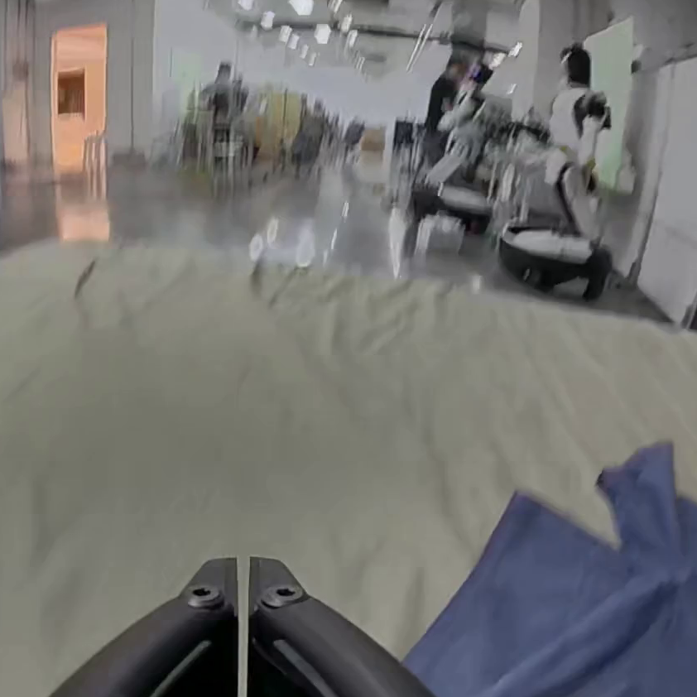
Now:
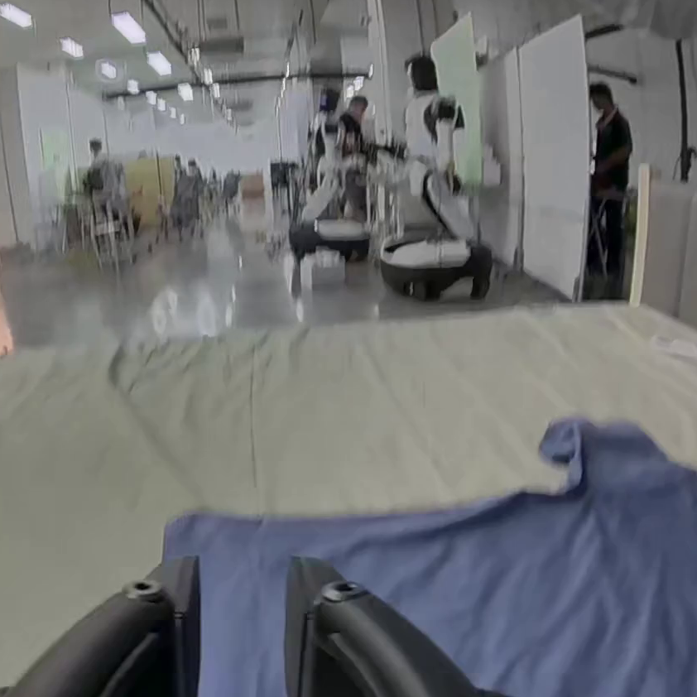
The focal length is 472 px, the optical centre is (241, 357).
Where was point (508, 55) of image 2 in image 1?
[664, 68]
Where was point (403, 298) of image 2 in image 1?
[517, 281]
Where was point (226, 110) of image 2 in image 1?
[359, 59]
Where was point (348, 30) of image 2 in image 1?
[498, 5]
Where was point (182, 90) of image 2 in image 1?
[319, 31]
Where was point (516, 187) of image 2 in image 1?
[646, 201]
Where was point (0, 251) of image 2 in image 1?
[113, 154]
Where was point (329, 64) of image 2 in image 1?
[473, 34]
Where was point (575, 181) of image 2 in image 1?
out of view
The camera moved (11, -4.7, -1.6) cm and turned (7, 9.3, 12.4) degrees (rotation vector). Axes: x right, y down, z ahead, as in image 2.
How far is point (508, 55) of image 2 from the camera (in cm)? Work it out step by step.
Match in image 1: (664, 68)
Lens distortion: too large to triangulate
Depth by eye ~ 277.3 cm
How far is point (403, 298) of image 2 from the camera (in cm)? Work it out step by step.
Match in image 1: (517, 281)
Lens distortion: too large to triangulate
Depth by eye ~ 291.3 cm
